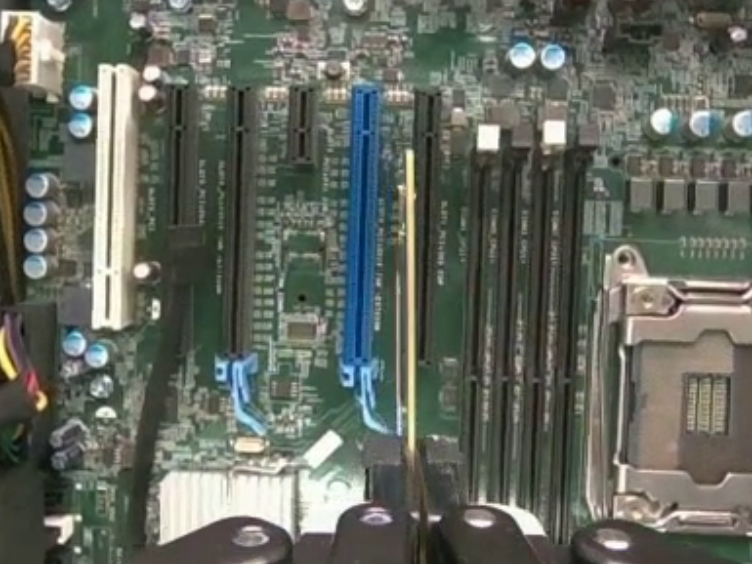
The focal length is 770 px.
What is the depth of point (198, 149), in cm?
26.0
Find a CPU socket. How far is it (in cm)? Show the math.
Position in the image: (704, 432)
Edge pixels: (704, 531), (711, 280)
Size in pixels = √((711 - 704)² + (531 - 280)²) = 251 px
Actual size ≈ 8.3 cm
Distance from the camera = focal length · actual size / size in pixels = 770 · 8.3 / 251 = 25.5 cm
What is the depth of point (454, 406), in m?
0.257
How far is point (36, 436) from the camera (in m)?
0.247
